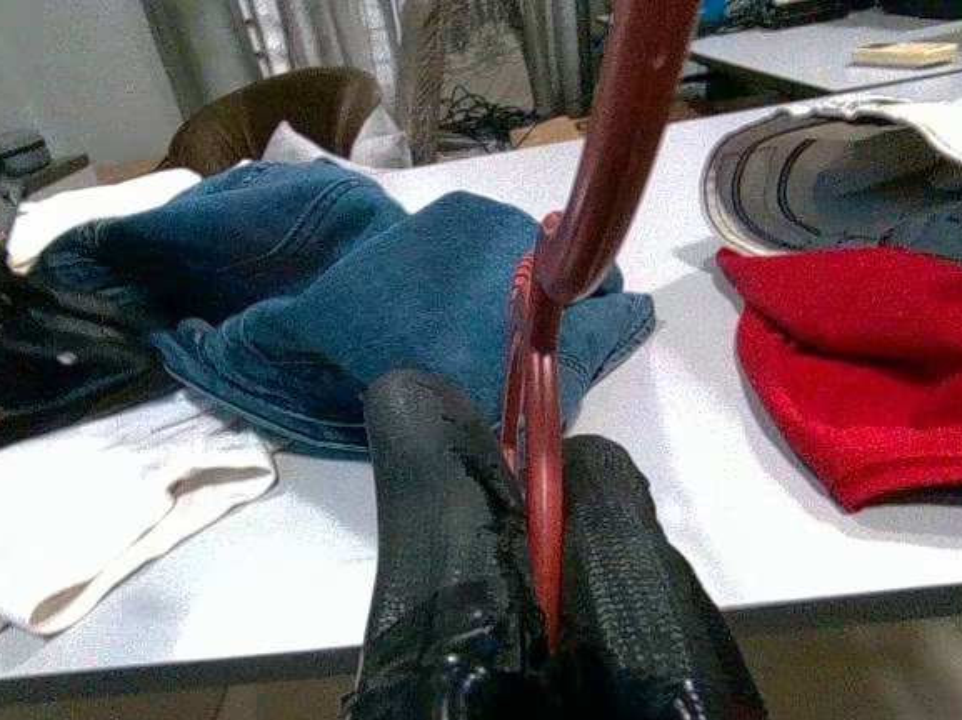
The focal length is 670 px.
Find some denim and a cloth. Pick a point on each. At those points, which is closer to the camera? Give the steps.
Denim: at (354, 275), depth ≈ 27.1 cm
Cloth: at (57, 515), depth ≈ 30.1 cm
Compare the depths: 27.1 < 30.1
Answer: denim
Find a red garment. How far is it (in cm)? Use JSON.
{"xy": [872, 349], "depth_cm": 30.1}
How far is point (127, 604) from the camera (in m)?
0.268
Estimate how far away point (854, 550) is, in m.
0.232
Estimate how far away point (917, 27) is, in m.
1.043
